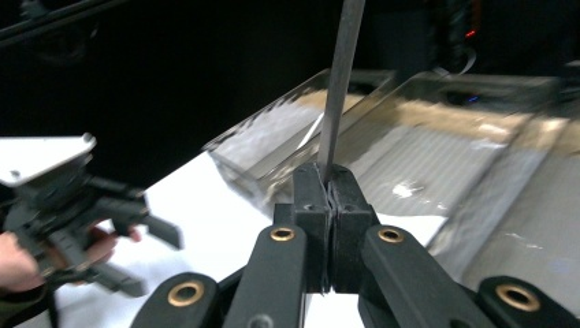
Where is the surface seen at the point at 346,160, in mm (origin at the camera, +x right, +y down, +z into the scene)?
(75, -6, 383)

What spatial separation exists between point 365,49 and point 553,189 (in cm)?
133.9

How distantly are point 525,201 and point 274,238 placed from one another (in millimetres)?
310

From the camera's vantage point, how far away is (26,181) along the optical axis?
0.222m

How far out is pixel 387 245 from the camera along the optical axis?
0.067m

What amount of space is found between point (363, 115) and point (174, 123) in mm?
879

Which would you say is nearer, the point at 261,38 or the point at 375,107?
the point at 375,107

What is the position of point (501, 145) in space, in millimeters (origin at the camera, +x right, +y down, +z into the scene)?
(253, -23, 351)

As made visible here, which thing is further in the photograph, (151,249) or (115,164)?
(115,164)

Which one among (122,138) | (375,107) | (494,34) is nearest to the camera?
(375,107)

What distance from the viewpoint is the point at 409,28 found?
4.299 feet

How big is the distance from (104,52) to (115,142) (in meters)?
0.286

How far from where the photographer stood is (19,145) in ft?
0.779

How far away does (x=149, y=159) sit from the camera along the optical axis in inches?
42.24

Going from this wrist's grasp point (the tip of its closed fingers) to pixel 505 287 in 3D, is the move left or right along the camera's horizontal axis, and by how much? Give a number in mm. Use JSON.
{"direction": "right", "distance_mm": 32}

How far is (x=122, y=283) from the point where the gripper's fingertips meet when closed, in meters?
0.194

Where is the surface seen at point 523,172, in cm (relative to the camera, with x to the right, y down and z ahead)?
(24.3, 0.8, 30.6)

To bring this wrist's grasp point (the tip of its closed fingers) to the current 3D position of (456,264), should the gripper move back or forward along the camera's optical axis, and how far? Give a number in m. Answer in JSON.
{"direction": "forward", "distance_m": 0.141}

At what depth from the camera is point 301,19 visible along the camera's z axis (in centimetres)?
134.1

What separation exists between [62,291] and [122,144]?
27.73 inches

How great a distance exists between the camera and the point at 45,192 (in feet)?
0.787

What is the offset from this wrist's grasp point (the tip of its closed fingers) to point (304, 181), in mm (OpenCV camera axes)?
(-4, -3, -16)

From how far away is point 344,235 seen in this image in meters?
0.078

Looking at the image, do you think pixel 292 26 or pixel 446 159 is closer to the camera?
pixel 446 159

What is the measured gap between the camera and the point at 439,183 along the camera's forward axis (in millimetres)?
332

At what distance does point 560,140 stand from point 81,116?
1.122 m

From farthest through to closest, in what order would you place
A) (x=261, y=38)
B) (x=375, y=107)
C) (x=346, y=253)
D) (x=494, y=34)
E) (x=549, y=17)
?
(x=494, y=34)
(x=549, y=17)
(x=261, y=38)
(x=375, y=107)
(x=346, y=253)
